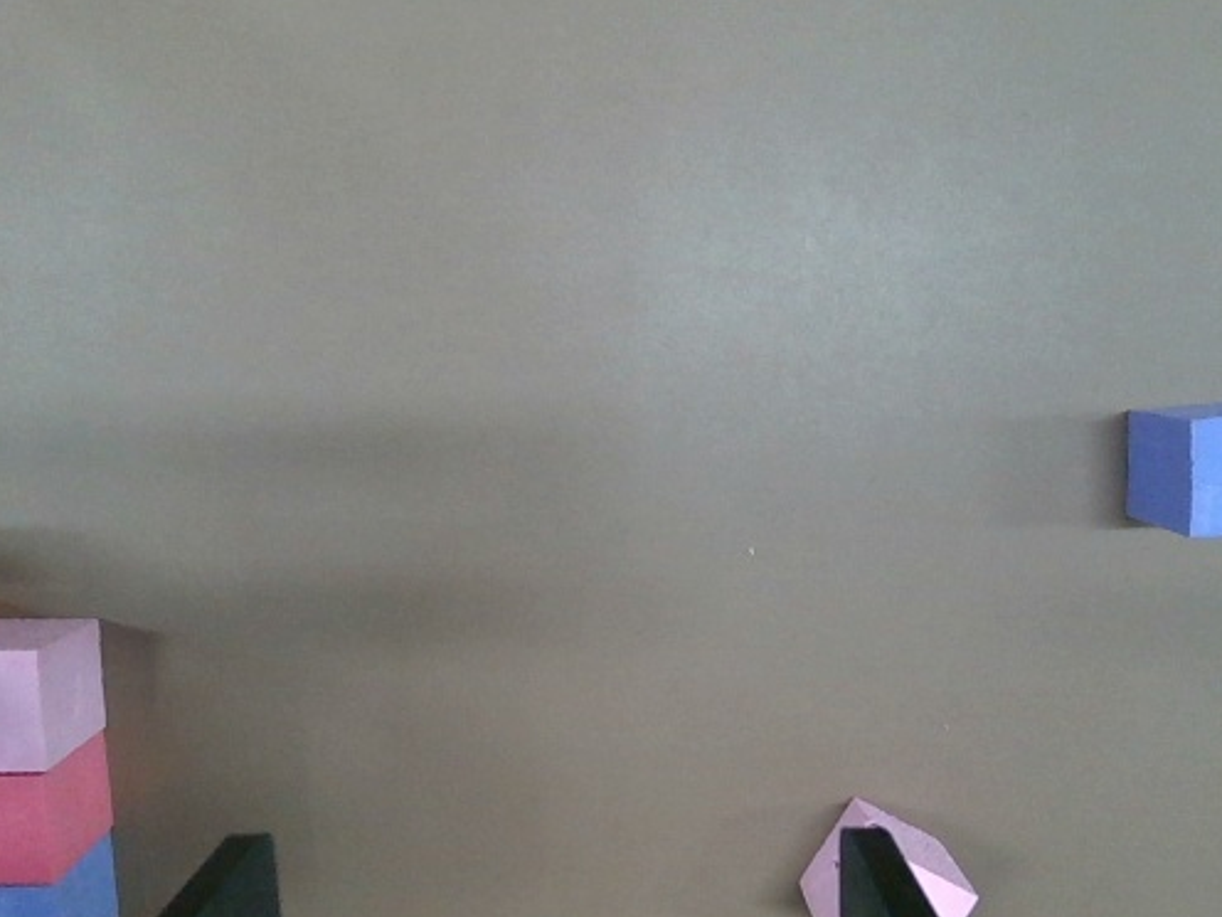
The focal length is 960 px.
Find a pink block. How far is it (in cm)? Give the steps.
Location: (3, 829)
Edge pixels: (11, 775), (37, 883)
Size in pixels = sqrt((37 - 11)^2 + (883 - 775)^2) = 111 px
Real size: about 5.8 cm
Distance = focal length * real size / size in pixels = 960 * 5.8 / 111 = 50.2 cm
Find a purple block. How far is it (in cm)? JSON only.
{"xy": [8, 688], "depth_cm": 46.2}
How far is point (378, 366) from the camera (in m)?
0.500
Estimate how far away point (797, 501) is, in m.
0.516
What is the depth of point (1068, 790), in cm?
54.7
